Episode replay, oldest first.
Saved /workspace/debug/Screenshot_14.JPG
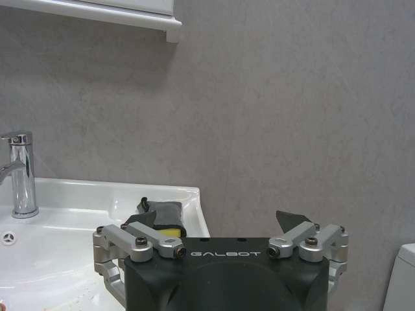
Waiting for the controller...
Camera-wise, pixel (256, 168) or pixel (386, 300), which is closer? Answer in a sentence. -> Of the two, pixel (256, 168) and pixel (386, 300), the one nearest the camera is pixel (256, 168).
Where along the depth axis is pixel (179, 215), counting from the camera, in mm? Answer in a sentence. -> The range from the camera to pixel (179, 215) is 553 mm.
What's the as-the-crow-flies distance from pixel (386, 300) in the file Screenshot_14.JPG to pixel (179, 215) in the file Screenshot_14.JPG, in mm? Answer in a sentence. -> A string stretched from pixel (386, 300) in the file Screenshot_14.JPG to pixel (179, 215) in the file Screenshot_14.JPG would measure 815 mm.
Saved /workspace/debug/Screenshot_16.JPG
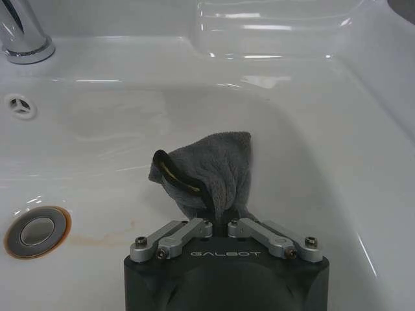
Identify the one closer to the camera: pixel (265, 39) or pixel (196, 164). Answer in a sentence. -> From the camera's viewpoint, the closer of pixel (265, 39) and pixel (196, 164) is pixel (196, 164).
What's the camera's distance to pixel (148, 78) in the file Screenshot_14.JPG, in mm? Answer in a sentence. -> The camera is separated from pixel (148, 78) in the file Screenshot_14.JPG by 614 mm.
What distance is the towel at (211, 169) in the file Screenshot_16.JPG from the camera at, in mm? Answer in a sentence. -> The range from the camera to the towel at (211, 169) in the file Screenshot_16.JPG is 195 mm.
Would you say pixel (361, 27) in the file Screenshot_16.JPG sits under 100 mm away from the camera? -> Nope.
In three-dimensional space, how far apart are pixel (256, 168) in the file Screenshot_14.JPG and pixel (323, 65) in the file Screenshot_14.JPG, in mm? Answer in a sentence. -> As the crow flies, pixel (256, 168) in the file Screenshot_14.JPG to pixel (323, 65) in the file Screenshot_14.JPG is 332 mm.
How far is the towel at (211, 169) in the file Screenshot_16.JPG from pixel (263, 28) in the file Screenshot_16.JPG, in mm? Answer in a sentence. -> The Euclidean distance from the towel at (211, 169) in the file Screenshot_16.JPG to pixel (263, 28) in the file Screenshot_16.JPG measures 192 mm.
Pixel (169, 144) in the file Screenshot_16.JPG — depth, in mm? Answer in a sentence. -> The z-distance from the camera to pixel (169, 144) in the file Screenshot_16.JPG is 285 mm.
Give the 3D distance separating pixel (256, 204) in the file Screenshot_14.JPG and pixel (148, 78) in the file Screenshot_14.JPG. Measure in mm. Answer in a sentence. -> The estimated distance from pixel (148, 78) in the file Screenshot_14.JPG to pixel (256, 204) in the file Screenshot_14.JPG is 453 mm.
